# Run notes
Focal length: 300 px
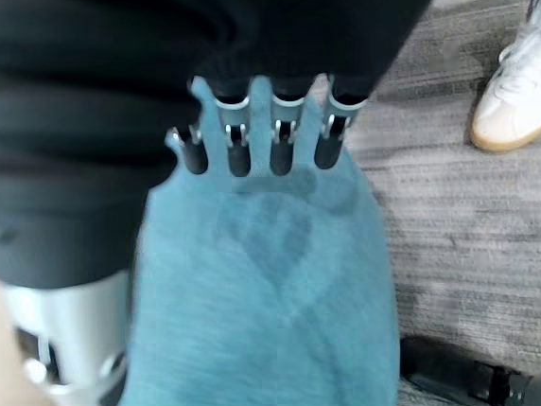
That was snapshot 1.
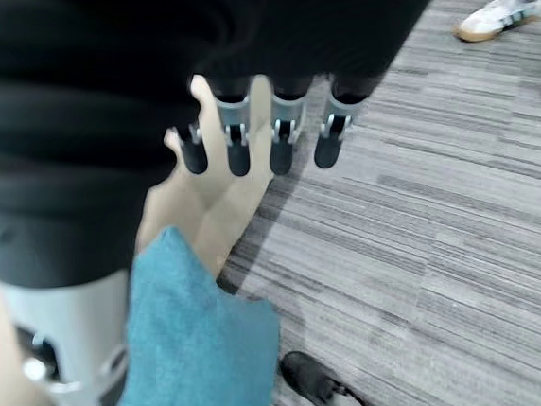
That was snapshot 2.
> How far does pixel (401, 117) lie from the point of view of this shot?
approx. 0.807 meters
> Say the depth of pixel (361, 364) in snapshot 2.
approx. 0.525 meters
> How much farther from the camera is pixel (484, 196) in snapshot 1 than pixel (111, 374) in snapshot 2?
0.387 meters
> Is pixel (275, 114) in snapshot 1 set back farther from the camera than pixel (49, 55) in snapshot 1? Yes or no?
yes
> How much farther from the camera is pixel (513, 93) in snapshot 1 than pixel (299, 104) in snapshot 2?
0.296 meters
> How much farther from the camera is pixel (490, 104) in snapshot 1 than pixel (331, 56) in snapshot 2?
0.386 meters
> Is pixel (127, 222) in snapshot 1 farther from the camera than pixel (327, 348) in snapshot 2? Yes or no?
no
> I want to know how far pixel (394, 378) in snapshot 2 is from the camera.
approx. 0.507 meters
